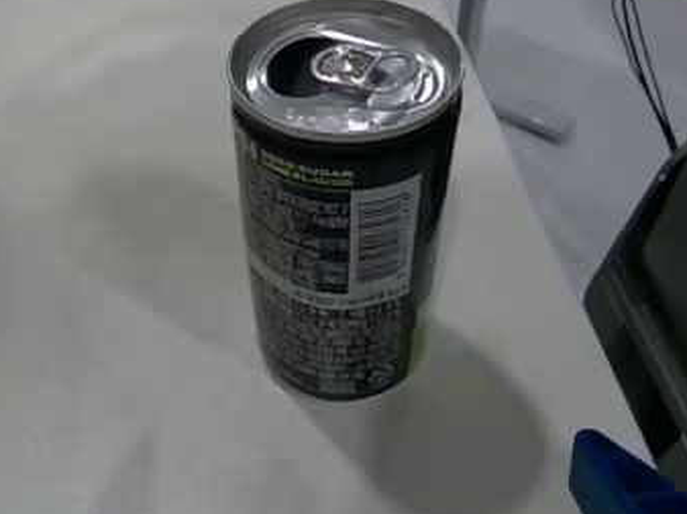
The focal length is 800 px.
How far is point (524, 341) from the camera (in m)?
0.247
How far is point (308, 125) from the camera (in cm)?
16.5
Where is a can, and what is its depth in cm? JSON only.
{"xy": [343, 141], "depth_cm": 16.1}
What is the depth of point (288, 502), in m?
0.216
